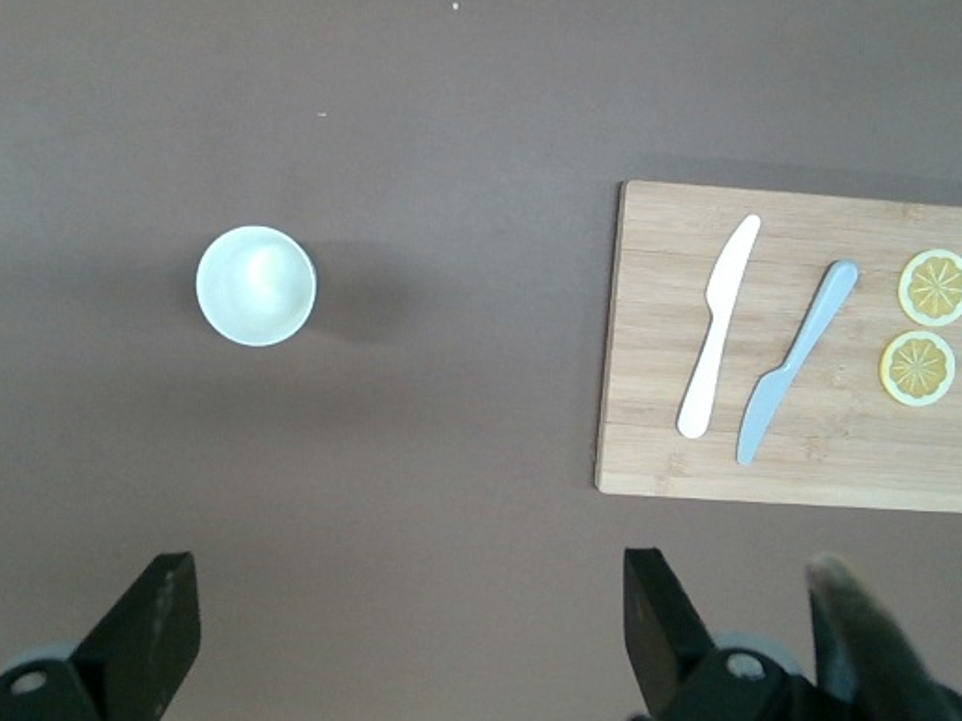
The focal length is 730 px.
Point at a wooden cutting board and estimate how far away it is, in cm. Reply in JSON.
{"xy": [846, 444], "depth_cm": 55.6}
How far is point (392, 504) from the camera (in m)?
0.558
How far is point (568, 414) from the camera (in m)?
0.558
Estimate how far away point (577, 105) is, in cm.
54.2
